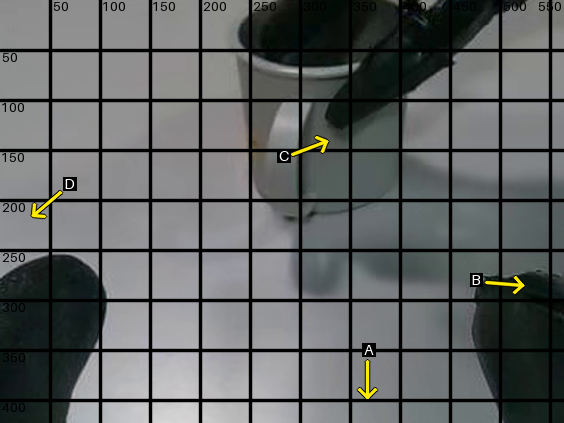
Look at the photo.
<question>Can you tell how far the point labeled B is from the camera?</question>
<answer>Maybe 9.1 centimeters.</answer>
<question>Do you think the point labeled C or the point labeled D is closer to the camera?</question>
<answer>Closer: the point labeled C</answer>
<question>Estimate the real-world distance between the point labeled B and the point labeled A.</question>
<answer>~16.4 centimeters</answer>
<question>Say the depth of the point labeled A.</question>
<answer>That's 24.2 centimeters.</answer>
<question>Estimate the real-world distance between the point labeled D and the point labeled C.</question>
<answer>approx 17.2 centimeters</answer>
